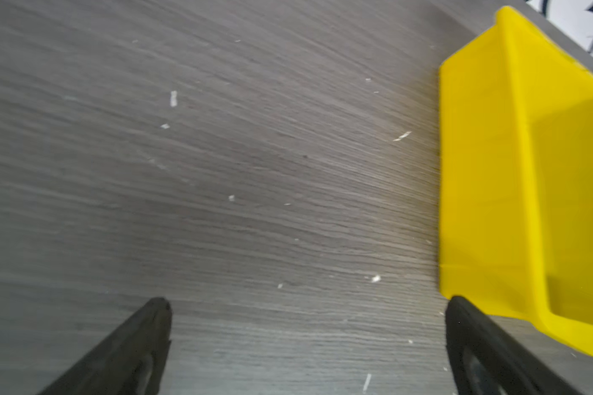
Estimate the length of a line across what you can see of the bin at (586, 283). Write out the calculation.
Actual span ≈ 22.5 cm
Edge pixels: (483, 33), (568, 345)
Span in the image = √((568 − 483)² + (345 − 33)²) = 323 px
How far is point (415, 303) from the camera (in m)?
0.212
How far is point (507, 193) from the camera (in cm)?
19.3
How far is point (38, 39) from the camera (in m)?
0.154
